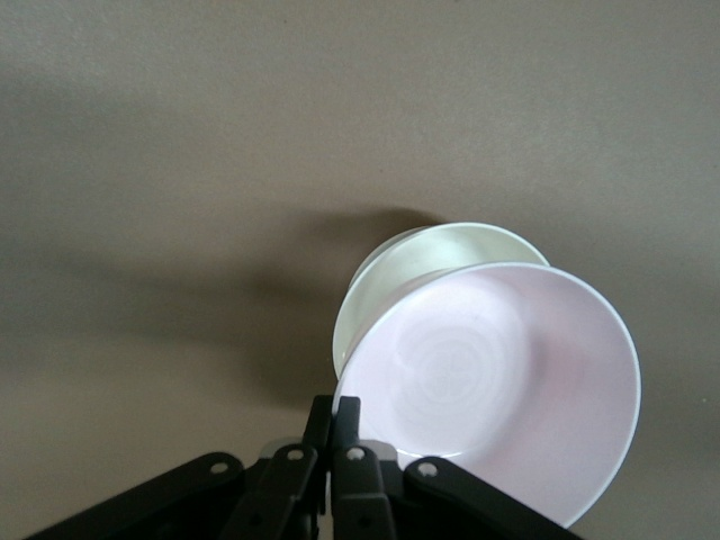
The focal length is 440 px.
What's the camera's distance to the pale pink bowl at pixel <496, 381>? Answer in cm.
20.9

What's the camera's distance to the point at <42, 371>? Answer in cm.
22.9

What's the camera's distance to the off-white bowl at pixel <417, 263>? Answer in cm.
23.1

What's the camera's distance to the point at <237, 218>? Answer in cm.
22.1

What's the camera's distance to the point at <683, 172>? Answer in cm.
25.1

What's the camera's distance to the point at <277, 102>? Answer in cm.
20.8

